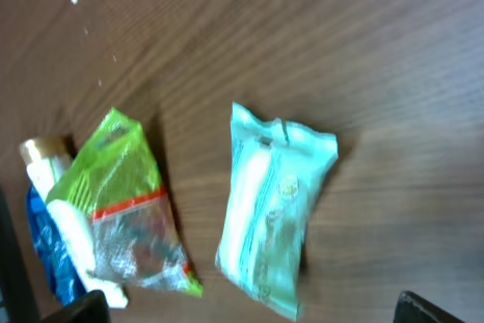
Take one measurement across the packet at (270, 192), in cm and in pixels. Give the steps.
True span ≈ 10.9 cm
Endpoints: (247, 293), (287, 121)
Apparent span = √((287 − 247)² + (293 − 121)²) = 177 px
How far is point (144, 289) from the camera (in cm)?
36.7
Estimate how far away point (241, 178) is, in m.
0.20
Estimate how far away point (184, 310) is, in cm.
33.1
